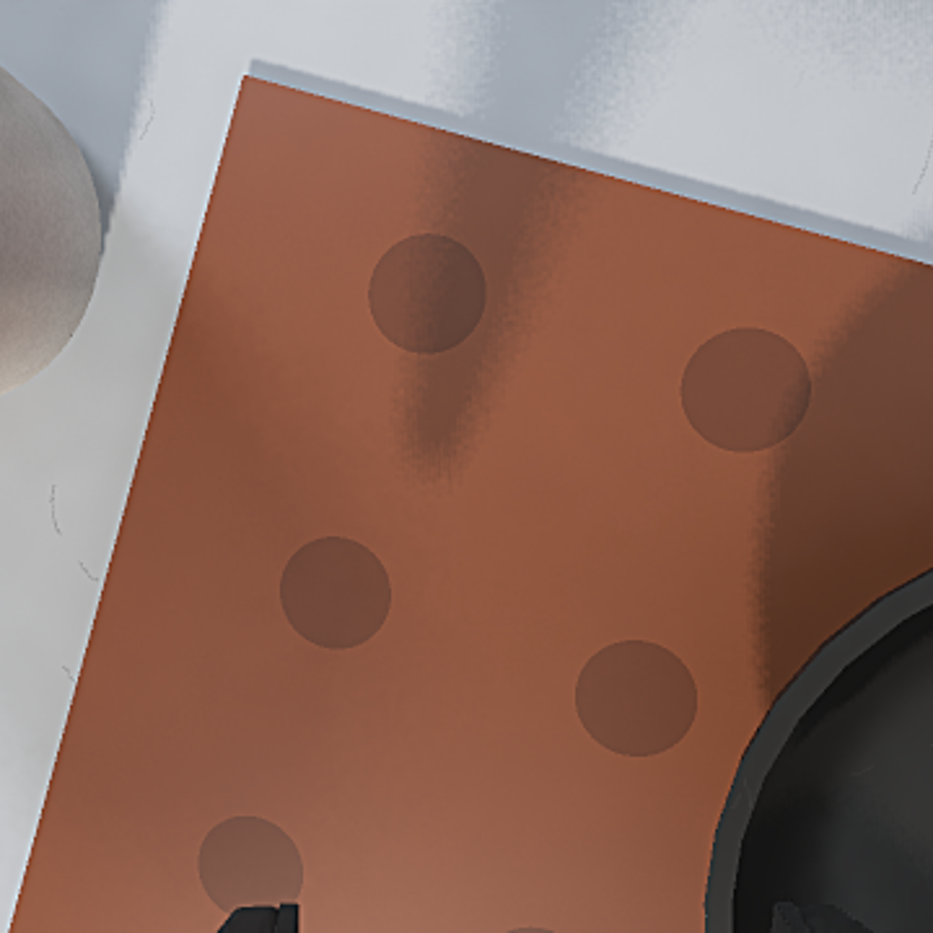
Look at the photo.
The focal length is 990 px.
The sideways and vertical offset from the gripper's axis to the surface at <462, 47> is 0.6 cm to the left and 10.1 cm up.
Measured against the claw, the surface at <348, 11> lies left.
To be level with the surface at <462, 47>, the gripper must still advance 5.6 cm.
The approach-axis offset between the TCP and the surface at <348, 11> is 6.0 cm.
